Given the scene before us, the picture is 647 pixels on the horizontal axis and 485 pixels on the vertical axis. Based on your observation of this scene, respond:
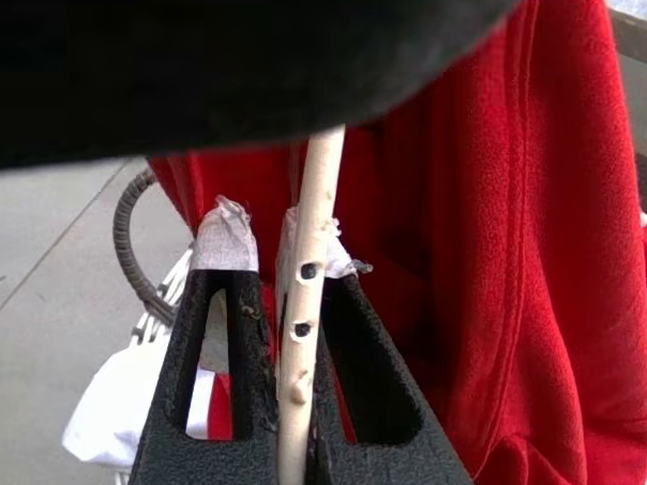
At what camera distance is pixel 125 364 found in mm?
496

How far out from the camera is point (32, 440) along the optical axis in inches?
35.91

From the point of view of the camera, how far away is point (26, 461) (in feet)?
2.957

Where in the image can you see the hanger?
(306, 317)

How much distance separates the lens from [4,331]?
3.309 ft

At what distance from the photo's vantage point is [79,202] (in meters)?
1.064

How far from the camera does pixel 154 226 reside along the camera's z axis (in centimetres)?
97.7
